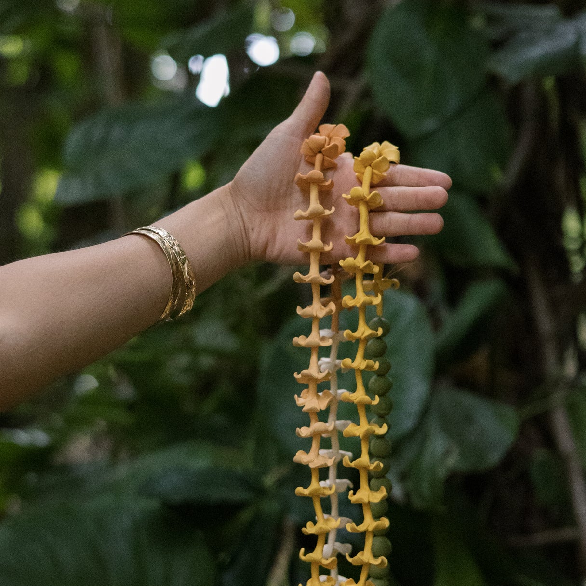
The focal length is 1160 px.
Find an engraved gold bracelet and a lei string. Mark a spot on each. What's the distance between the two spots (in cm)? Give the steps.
Engraved gold bracelet: at (178, 273), depth ~ 92.3 cm
Lei string: at (318, 459), depth ~ 82.8 cm
Offset in the image plane ~ 18.6 cm
Depth offset = 92.3 - 82.8 = 9.5 cm
Distance = sqrt(offset in the image plane**2 + depth offset**2) = sqrt(18.6**2 + 9.5**2) = 20.9 cm
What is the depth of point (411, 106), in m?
1.274
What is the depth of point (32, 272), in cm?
86.1
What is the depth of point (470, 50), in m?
1.297
